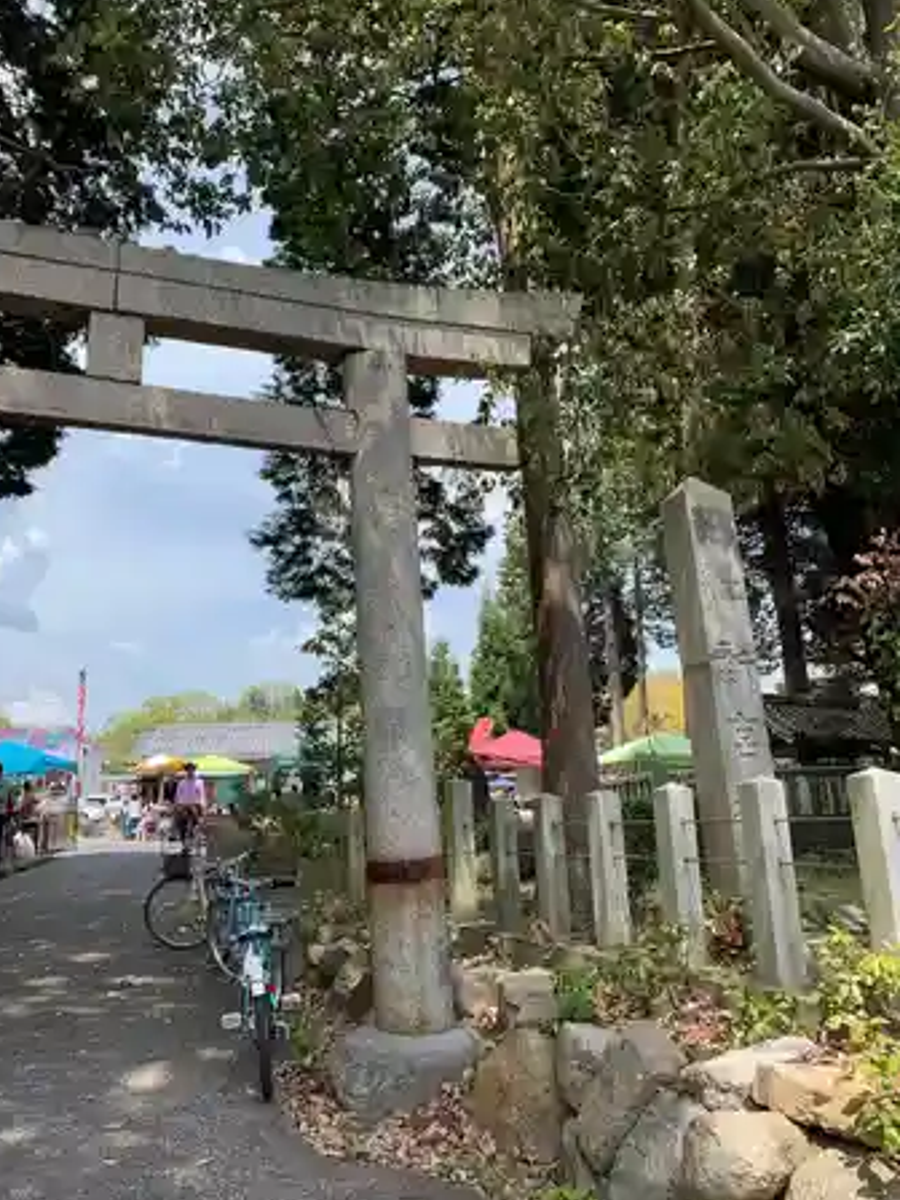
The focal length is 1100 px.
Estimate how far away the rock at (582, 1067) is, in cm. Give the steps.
Opposite edges: (613, 1028), (571, 1111)
True span ≈ 38.2 cm
Span in pixels = √((613 − 571)² + (1111 − 1028)²) = 93 px
Depth = focal length × true span / span in pixels = 1100 × 38.2 / 93 = 451.8 cm
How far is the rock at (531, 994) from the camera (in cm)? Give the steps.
Opposite edges: (498, 998), (556, 998)
True span ≈ 27.1 cm
Span in pixels = 556 − 498 = 58 px
Depth = focal length × true span / span in pixels = 1100 × 27.1 / 58 = 514.0 cm
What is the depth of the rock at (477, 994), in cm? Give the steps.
Opposite edges: (482, 964), (482, 1025)
True span ≈ 33.2 cm
Span in pixels = 1025 − 964 = 61 px
Depth = focal length × true span / span in pixels = 1100 × 33.2 / 61 = 598.7 cm
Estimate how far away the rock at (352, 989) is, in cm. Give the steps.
Opposite edges: (353, 958), (351, 1021)
True span ≈ 36.5 cm
Span in pixels = √((353 − 351)² + (1021 − 958)²) = 63 px
Depth = focal length × true span / span in pixels = 1100 × 36.5 / 63 = 637.3 cm
